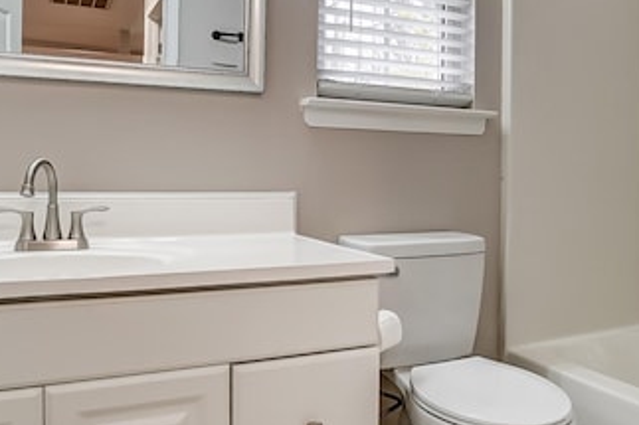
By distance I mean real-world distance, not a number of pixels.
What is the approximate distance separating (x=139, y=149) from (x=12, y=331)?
0.66 metres

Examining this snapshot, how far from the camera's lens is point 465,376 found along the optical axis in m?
1.52

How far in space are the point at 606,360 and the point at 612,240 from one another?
1.50ft

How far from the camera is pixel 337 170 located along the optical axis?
1.69m

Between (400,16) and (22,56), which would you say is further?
(400,16)

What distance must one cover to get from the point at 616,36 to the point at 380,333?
167 centimetres

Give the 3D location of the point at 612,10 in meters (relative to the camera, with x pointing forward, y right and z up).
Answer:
(2.12, 1.14, 0.79)

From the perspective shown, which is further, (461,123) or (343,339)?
(461,123)

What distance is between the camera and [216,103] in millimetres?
1528

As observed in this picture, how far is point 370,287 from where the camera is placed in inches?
46.1

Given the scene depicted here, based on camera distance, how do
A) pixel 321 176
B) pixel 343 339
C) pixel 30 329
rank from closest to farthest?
pixel 30 329 → pixel 343 339 → pixel 321 176

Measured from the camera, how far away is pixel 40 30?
4.40ft

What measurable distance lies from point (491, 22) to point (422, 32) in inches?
11.0

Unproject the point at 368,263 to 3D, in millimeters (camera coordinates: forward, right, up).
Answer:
(1147, 102, -101)

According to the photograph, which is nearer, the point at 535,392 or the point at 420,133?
the point at 535,392

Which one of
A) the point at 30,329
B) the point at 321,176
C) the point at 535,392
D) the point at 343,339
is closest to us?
the point at 30,329

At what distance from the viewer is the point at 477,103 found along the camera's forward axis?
1906 millimetres

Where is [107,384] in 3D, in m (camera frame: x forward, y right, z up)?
(0.96, -0.35, -0.28)

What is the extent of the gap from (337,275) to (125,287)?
15.5 inches

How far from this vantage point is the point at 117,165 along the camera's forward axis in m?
1.44

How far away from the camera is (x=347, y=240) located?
1654mm

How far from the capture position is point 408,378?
5.04 ft

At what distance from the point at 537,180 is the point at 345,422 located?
1.24m
